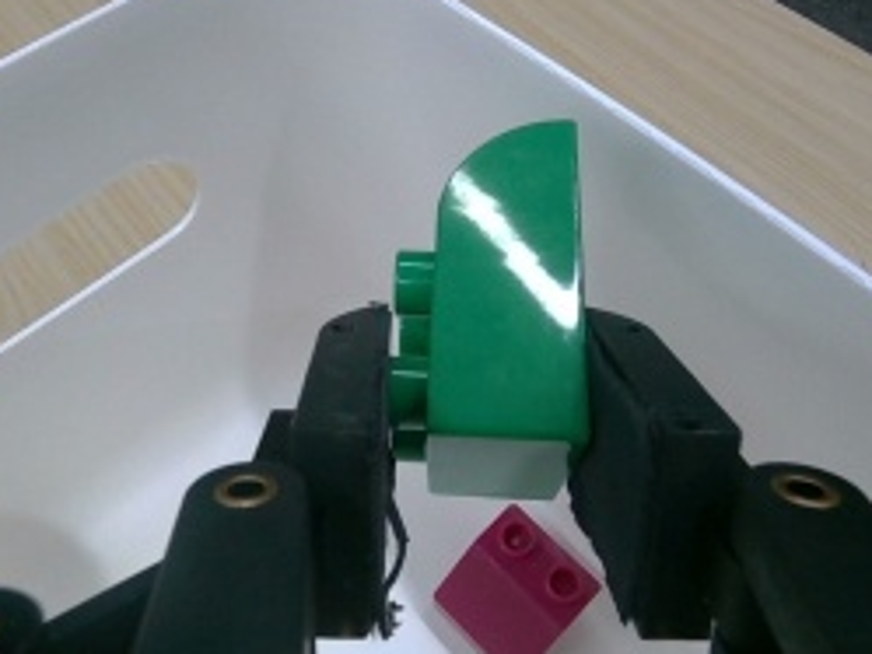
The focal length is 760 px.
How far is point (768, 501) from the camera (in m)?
0.068
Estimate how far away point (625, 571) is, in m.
0.079
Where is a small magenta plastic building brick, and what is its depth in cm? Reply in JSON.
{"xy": [513, 592], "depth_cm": 19.8}
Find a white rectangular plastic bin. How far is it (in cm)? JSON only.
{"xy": [292, 71], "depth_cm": 17.2}
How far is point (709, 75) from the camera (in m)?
0.327
